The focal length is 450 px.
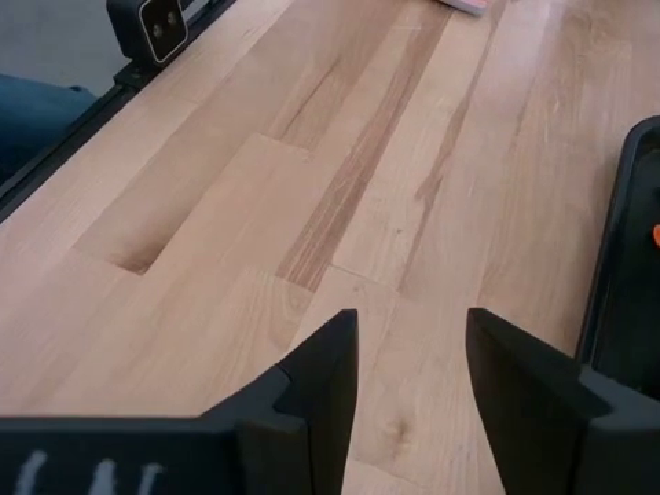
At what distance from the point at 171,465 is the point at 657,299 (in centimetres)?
33.2

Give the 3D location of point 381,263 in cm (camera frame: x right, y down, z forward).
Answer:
(3.3, 1.0, 27.7)

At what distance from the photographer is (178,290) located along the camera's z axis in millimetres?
259

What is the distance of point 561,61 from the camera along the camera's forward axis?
0.408 metres

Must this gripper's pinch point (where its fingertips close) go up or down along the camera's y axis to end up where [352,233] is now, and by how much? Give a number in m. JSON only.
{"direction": "up", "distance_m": 0.028}

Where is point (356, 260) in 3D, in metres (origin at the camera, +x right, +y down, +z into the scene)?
(0.017, 0.008, 0.277)

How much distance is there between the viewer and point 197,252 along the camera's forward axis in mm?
273

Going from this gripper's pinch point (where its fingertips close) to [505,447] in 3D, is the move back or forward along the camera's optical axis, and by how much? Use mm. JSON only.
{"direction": "back", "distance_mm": 27}

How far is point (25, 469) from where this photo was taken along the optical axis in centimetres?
3.9

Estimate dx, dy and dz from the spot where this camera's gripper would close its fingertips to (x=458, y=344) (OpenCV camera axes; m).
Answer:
(0.054, 0.037, 0.144)

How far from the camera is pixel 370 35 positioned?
403 mm

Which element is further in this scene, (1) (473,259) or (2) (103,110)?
(2) (103,110)

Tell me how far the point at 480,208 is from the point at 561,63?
21.1 centimetres

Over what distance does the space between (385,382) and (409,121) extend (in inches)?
8.08

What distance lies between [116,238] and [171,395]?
0.336 feet

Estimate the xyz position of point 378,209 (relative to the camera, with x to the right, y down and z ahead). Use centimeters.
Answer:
(3.3, -2.5, 29.9)

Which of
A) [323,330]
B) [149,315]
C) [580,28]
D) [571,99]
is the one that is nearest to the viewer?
[323,330]

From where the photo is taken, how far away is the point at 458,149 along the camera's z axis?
334mm

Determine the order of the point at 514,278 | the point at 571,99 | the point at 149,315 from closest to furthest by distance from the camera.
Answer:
the point at 149,315 < the point at 514,278 < the point at 571,99

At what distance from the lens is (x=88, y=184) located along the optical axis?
0.964ft

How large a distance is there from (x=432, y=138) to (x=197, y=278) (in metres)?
0.199

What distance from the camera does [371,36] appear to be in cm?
40.2

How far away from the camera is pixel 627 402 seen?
5.8 cm

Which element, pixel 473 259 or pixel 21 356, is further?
pixel 473 259

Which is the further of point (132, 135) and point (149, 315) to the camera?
point (132, 135)

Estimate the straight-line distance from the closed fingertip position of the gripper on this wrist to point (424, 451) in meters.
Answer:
0.143

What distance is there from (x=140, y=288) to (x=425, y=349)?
0.536 feet
